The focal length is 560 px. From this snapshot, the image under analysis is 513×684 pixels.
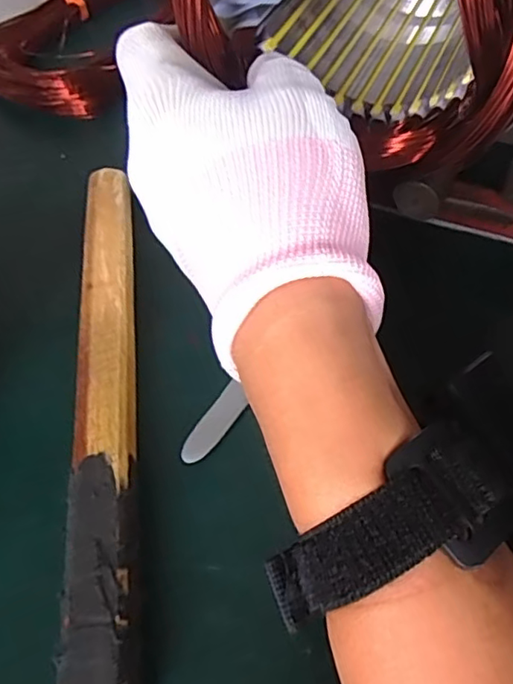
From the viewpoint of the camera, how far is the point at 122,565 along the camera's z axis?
213 millimetres

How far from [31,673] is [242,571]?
7.5 cm

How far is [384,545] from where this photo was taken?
0.455 ft

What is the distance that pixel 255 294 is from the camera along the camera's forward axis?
0.535 ft

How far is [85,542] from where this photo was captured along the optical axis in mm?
218

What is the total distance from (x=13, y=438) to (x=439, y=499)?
7.74 inches

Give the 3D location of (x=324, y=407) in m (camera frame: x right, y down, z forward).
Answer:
(0.020, 0.017, 0.150)

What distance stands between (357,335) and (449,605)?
0.241 ft

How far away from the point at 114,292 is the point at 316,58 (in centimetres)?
14.1

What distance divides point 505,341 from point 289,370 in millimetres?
167

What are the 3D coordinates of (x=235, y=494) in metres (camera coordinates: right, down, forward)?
(-0.004, 0.060, 0.232)

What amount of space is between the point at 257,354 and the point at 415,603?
0.08 metres

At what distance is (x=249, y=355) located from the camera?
17.0cm

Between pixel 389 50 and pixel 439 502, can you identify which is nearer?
pixel 439 502

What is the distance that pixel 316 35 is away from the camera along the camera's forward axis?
0.25m

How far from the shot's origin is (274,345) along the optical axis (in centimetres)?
16.1

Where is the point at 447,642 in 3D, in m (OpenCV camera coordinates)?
(0.048, 0.072, 0.132)

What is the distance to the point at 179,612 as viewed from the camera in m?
0.22

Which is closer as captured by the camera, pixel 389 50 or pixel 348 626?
pixel 348 626

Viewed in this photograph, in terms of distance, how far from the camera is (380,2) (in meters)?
0.27
